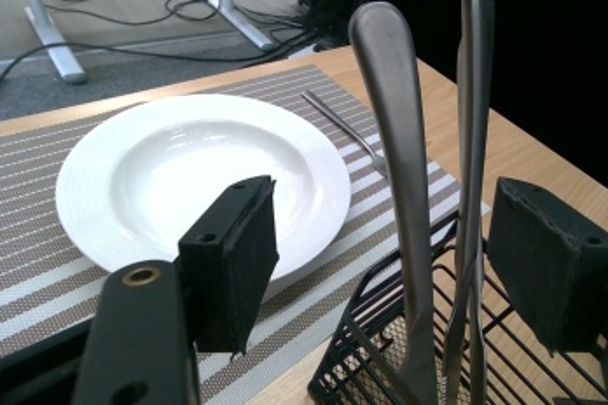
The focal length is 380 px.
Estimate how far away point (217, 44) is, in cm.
177.1
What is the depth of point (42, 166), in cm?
30.6
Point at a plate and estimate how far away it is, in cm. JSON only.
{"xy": [198, 171], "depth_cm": 32.9}
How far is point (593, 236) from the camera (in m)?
0.07
